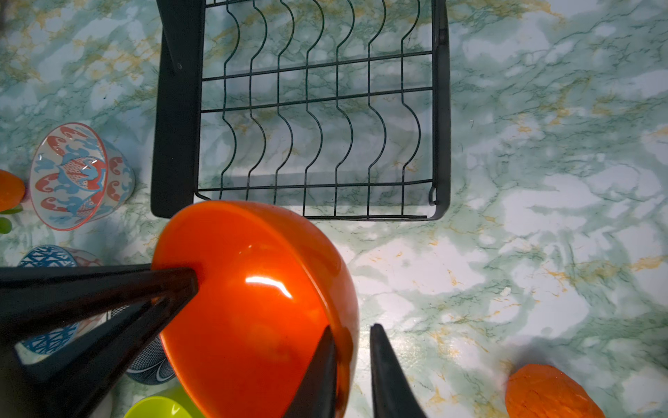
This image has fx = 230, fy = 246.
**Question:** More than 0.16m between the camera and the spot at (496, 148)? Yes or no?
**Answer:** Yes

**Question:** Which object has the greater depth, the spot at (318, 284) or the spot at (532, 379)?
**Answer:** It would be the spot at (532, 379).

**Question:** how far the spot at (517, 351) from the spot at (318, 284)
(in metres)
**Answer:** Roughly 0.265m in a straight line.

